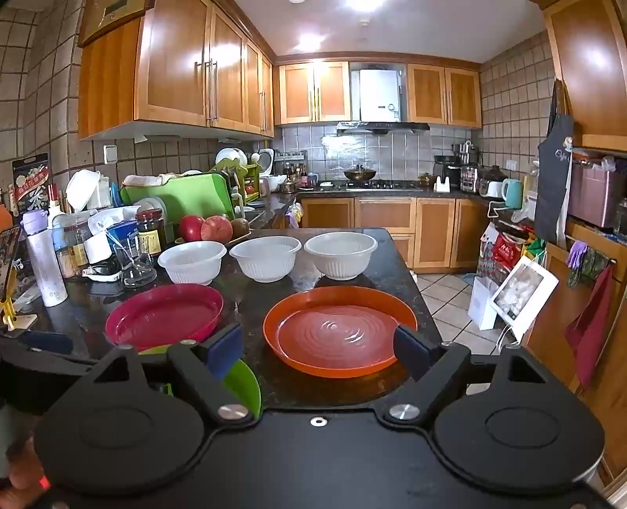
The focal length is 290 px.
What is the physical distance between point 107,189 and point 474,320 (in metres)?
2.226

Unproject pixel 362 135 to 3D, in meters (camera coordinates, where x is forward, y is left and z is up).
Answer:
(2.864, -0.427, 1.278)

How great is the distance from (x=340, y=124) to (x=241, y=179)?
1.179 m

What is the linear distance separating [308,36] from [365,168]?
1.374 meters

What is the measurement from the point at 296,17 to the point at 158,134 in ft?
4.205

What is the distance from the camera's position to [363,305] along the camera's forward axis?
392mm

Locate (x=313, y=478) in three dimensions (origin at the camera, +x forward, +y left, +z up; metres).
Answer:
(0.039, 0.001, -0.037)

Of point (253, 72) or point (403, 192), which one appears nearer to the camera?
point (253, 72)

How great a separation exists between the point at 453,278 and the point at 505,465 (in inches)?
113.39

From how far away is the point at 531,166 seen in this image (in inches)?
56.97

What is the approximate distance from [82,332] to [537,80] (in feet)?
8.491

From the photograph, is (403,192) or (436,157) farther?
(436,157)

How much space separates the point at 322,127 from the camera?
2.858m

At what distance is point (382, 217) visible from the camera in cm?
259.2

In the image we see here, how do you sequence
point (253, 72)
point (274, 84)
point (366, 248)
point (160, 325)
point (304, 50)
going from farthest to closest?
point (274, 84), point (304, 50), point (253, 72), point (366, 248), point (160, 325)

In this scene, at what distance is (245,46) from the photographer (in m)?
1.620

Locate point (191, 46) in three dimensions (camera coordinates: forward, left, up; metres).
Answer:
(0.968, 0.588, 0.955)

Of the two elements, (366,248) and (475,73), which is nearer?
(366,248)

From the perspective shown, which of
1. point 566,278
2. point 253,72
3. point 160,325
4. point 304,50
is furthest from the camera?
point 304,50

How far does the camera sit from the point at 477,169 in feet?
7.551

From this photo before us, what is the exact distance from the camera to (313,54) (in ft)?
7.515

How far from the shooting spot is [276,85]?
2464 mm

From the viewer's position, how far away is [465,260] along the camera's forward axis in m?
2.650
